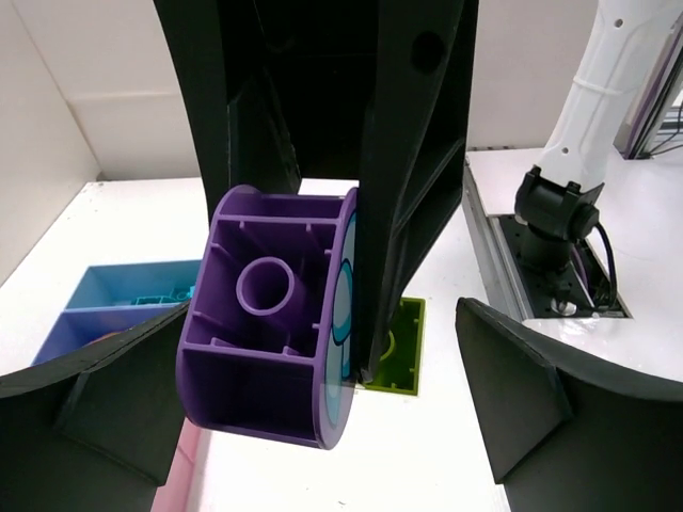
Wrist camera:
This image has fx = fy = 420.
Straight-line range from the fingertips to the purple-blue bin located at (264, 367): 6 centimetres.
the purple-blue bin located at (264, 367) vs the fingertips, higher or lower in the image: Lower.
